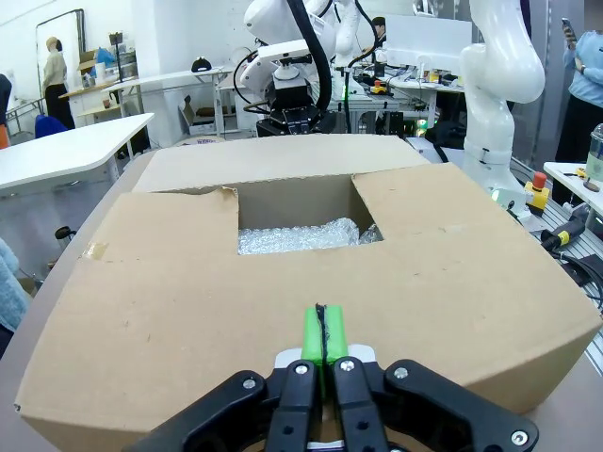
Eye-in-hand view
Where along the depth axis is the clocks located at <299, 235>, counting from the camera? 29.7 cm
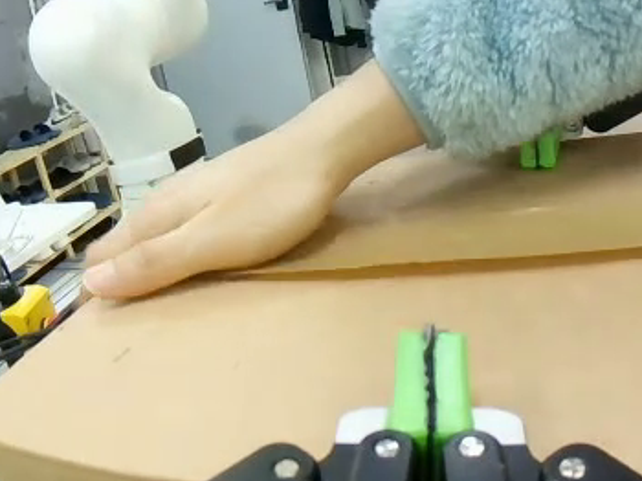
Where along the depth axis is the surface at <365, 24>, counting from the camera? 374.5 cm
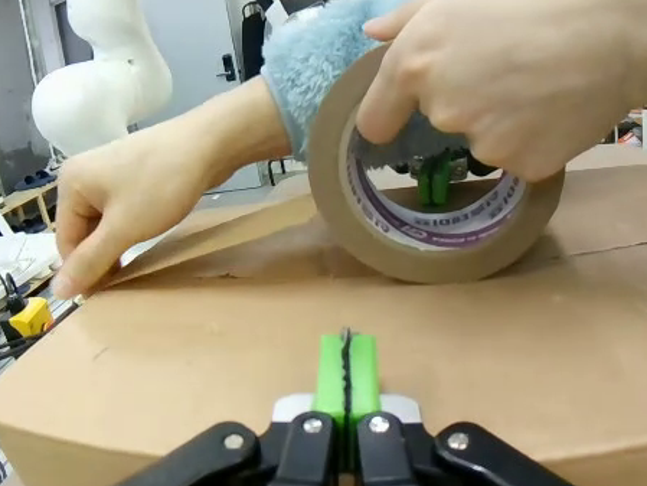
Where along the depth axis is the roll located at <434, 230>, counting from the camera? 24.4 cm
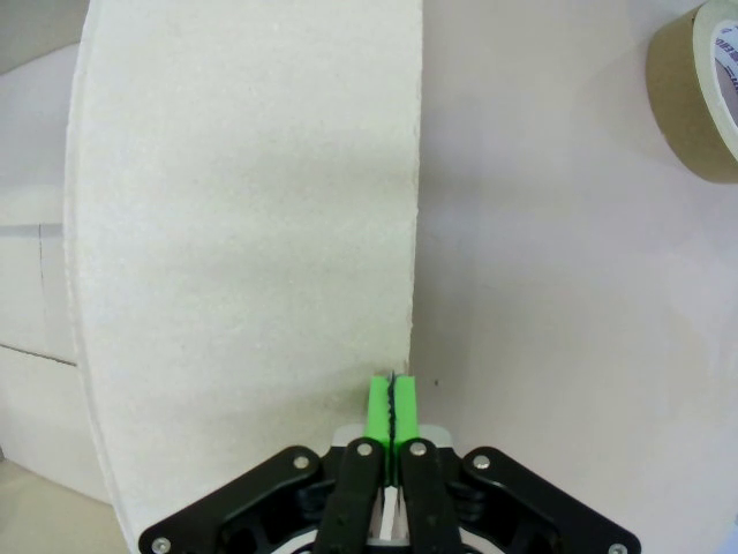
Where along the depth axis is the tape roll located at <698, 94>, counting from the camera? 14.1 cm
